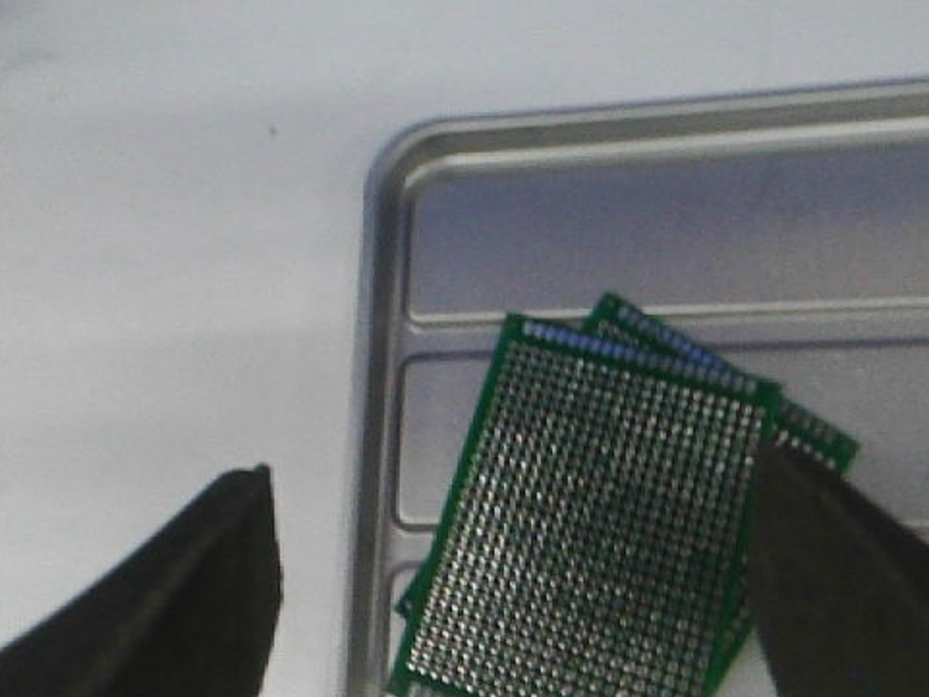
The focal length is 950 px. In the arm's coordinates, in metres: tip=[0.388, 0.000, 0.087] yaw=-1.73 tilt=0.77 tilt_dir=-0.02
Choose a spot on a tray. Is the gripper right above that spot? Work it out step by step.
Tray: pixel (897, 251)
Spot straight below the gripper: (573, 585)
Offset right in the picture ~ 0.074 m
Offset up in the picture ~ 0.065 m
Picture right, in the arm's axes = (cos(yaw), sin(yaw)) = (cos(-1.73), sin(-1.73)) = (-0.159, -0.987)
Picture up, in the arm's axes = (-sin(yaw), cos(yaw)) = (0.987, -0.159)
Move = offset right * picture right + offset up * picture up = 0.074 * (-0.159, -0.987) + 0.065 * (0.987, -0.159) = (0.052, -0.083) m
New position = tip + move = (0.388, 0.000) + (0.052, -0.083) = (0.440, -0.083) m
Distance to move = sqrt(0.052**2 + (-0.083)**2) = 0.098 m
Lined up (within 0.02 m)? 0.098 >= 0.02, so no
